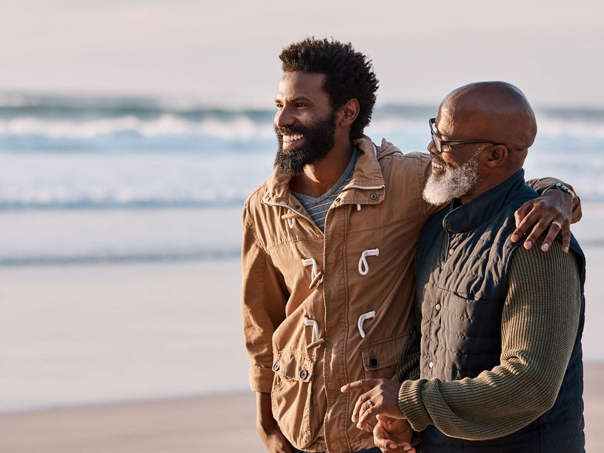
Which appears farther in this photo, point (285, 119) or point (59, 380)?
point (59, 380)

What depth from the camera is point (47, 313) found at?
24.6 feet

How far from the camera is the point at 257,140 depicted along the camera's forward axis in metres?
20.9

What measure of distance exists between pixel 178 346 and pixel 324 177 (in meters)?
3.84

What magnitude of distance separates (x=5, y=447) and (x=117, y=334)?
6.15 feet

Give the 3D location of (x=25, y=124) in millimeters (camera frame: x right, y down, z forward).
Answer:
(-6128, -2252, 20066)

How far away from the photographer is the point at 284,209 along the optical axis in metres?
3.17

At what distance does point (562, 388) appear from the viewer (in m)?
2.43

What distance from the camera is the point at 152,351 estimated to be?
6689 mm

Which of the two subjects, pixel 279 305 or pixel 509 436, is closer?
pixel 509 436

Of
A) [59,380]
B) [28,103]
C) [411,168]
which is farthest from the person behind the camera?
[28,103]

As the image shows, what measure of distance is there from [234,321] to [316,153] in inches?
174

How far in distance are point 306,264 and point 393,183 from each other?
1.32 feet

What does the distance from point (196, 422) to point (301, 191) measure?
9.11ft

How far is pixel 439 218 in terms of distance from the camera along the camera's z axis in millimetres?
2782

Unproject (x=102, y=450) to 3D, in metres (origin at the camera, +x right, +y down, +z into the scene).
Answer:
(-1.15, 1.30, 5.25)

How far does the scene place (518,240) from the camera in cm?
232

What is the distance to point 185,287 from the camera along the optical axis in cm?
844

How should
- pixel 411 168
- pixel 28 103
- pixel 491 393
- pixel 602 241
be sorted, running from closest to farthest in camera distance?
pixel 491 393 → pixel 411 168 → pixel 602 241 → pixel 28 103

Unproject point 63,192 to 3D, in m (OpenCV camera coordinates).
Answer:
(-3.85, -0.54, 14.65)

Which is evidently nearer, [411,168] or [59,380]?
[411,168]

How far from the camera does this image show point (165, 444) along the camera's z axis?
5.33 meters

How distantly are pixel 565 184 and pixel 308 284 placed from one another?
90 cm
